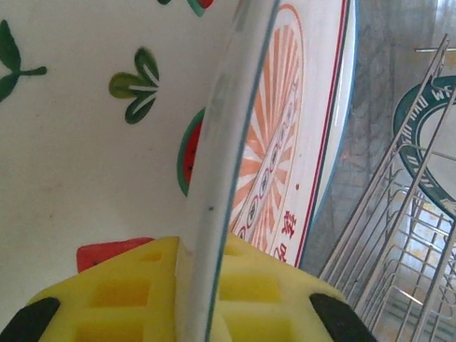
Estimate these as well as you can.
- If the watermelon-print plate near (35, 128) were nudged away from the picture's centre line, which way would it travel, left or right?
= left
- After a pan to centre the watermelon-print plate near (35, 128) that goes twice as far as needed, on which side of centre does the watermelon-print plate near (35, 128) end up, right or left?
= right
